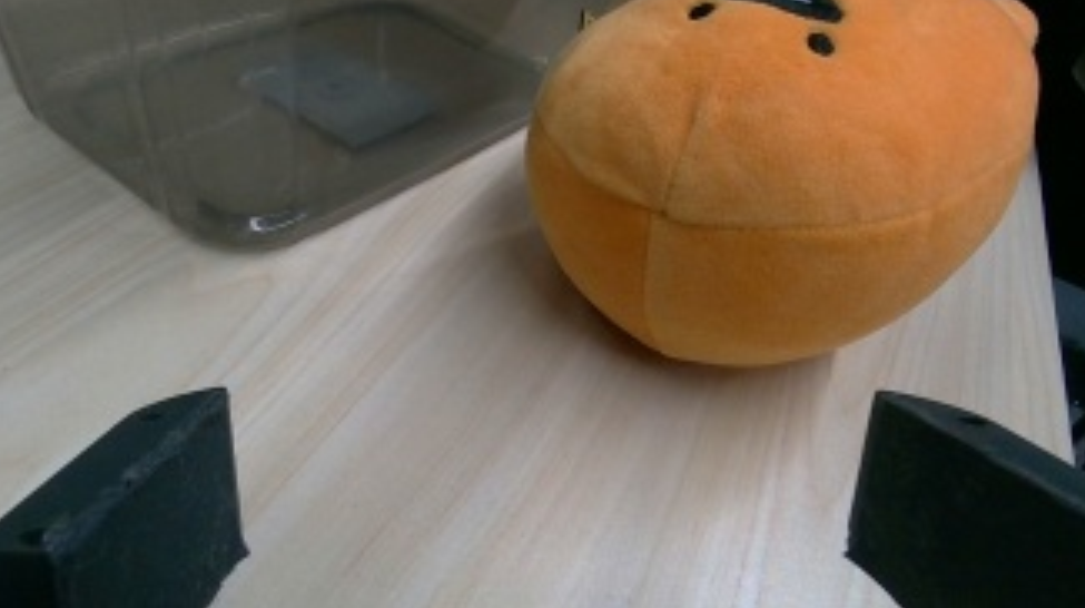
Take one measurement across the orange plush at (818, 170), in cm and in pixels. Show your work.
True size ≈ 11.4 cm
Edge pixels: (529, 170), (1023, 170)
Size in the image = 1023 − 529 = 494 px
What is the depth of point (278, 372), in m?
0.19
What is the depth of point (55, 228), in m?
0.22
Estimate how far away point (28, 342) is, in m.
0.19
